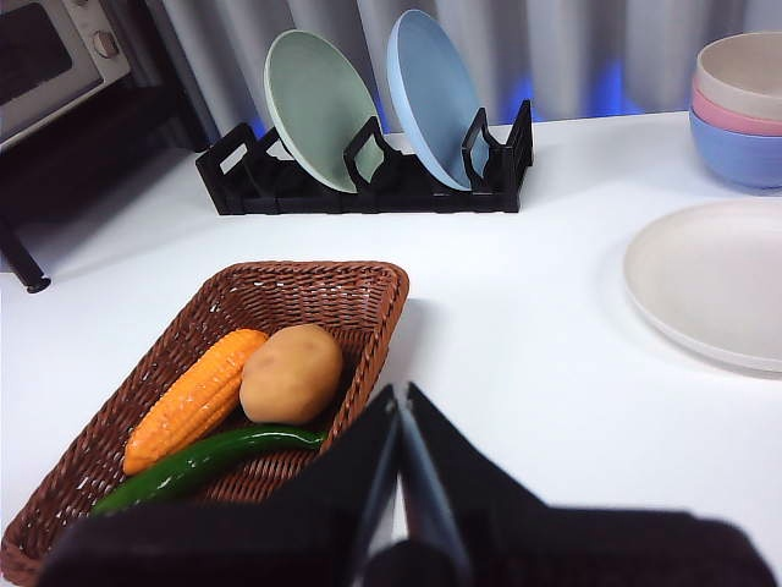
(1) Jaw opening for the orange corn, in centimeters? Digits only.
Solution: 4.5
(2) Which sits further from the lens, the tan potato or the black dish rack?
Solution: black dish rack
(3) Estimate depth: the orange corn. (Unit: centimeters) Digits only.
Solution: 39.8
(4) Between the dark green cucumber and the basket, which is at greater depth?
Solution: basket
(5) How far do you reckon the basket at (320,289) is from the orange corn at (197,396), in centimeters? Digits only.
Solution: 14.0
